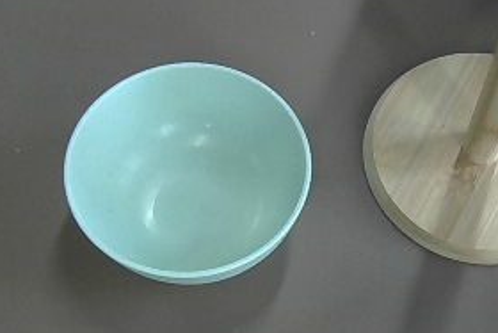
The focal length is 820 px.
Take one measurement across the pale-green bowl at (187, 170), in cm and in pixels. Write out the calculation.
Real span ≈ 13.3 cm
Edge pixels: (64, 172), (310, 172)
Apparent span = 310 - 64 = 246 px
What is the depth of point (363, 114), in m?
0.54
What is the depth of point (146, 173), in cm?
49.4
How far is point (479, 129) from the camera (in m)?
0.49
